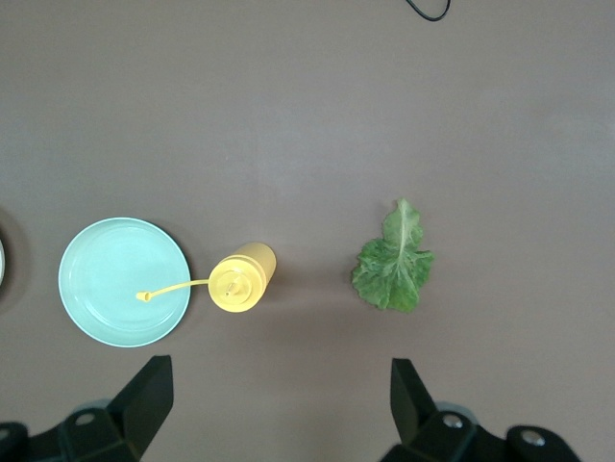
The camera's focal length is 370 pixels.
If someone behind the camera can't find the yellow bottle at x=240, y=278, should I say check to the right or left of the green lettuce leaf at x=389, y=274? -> left
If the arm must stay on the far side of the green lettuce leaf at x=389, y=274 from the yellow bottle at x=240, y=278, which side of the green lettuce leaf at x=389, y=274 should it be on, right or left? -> right
